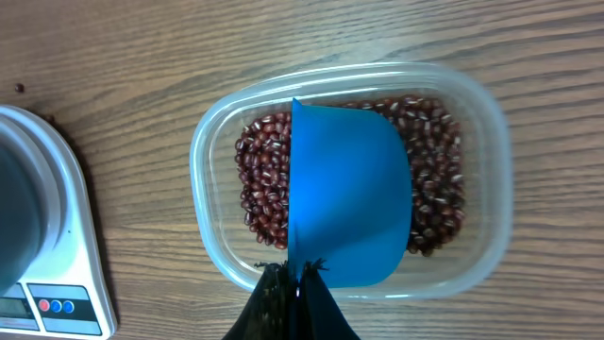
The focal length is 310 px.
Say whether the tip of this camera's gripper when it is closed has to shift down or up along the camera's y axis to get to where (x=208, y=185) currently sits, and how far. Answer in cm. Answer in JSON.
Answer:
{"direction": "up", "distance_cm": 2.5}

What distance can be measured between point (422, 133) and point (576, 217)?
0.13m

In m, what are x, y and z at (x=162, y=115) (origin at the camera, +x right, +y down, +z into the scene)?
(-0.111, -0.043, 0.247)

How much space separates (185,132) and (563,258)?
28.6cm

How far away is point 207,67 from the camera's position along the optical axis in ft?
0.76

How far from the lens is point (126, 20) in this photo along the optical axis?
24.0cm

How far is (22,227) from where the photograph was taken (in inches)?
8.32

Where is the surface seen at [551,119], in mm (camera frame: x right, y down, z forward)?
(159, -31, 191)

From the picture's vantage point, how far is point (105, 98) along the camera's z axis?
0.26 meters

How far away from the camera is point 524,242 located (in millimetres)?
206

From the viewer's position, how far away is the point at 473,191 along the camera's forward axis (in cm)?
16.1

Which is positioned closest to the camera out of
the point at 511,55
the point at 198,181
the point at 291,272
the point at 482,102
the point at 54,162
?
the point at 291,272

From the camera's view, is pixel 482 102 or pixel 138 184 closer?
pixel 482 102

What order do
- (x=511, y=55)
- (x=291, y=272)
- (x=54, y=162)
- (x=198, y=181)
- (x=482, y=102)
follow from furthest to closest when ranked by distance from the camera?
(x=54, y=162), (x=511, y=55), (x=198, y=181), (x=482, y=102), (x=291, y=272)

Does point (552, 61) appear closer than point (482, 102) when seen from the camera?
No

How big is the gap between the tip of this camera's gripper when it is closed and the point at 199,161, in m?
0.10

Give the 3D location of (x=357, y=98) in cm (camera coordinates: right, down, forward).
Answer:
(3.3, -4.0, 17.3)

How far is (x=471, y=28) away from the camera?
192mm

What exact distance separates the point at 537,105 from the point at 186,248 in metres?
0.28

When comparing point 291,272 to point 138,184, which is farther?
point 138,184

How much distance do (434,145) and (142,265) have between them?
0.26 m

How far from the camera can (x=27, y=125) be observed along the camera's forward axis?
24.7cm

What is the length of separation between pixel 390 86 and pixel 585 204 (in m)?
0.16

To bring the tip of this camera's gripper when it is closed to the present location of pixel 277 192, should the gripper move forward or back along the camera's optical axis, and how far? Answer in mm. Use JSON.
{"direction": "forward", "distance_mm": 98}

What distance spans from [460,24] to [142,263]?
314mm

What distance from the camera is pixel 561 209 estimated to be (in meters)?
0.20

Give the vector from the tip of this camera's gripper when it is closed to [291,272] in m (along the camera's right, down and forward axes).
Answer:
(-0.002, -0.006, -0.009)
